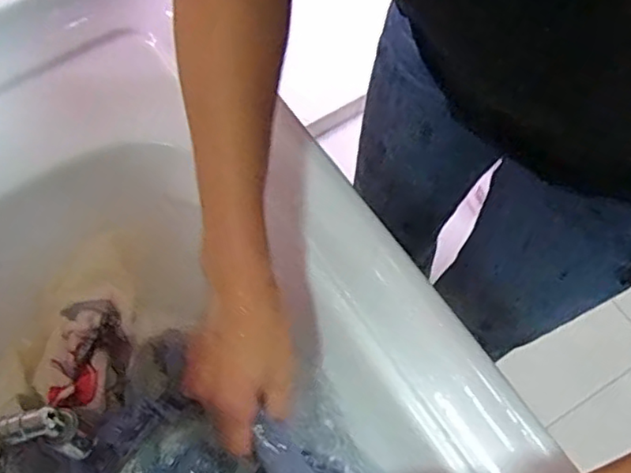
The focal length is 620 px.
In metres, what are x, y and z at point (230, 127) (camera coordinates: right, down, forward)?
(-0.056, -0.070, 0.409)

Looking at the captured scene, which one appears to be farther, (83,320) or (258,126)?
(83,320)

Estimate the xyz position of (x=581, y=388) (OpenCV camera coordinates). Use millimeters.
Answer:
(534, 315, 1317)

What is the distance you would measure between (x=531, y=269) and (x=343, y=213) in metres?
0.244

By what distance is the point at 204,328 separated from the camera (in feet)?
1.394

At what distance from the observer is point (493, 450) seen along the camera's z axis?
0.428 m

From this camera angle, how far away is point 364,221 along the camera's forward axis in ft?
1.585

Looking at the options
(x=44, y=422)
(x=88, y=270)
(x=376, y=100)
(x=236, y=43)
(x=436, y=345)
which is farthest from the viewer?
(x=376, y=100)

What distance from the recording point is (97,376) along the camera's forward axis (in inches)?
18.96

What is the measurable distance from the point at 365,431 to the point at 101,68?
379mm

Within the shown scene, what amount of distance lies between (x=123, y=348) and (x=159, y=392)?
0.156 feet

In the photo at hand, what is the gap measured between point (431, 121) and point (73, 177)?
1.129 ft

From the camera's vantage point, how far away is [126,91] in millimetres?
534

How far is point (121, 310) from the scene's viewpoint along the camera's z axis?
19.70 inches

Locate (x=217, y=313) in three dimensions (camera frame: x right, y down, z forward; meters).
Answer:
(-0.068, 0.054, 0.421)

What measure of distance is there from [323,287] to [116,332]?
0.176m

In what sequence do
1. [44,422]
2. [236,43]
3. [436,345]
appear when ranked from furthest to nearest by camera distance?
[436,345], [236,43], [44,422]

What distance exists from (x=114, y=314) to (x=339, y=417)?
0.206 meters

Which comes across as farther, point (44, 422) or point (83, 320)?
point (83, 320)

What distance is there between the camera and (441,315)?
45.9cm

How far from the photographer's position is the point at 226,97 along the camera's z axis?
40.6 cm

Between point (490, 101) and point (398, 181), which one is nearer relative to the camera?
point (490, 101)

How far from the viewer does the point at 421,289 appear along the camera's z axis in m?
0.467
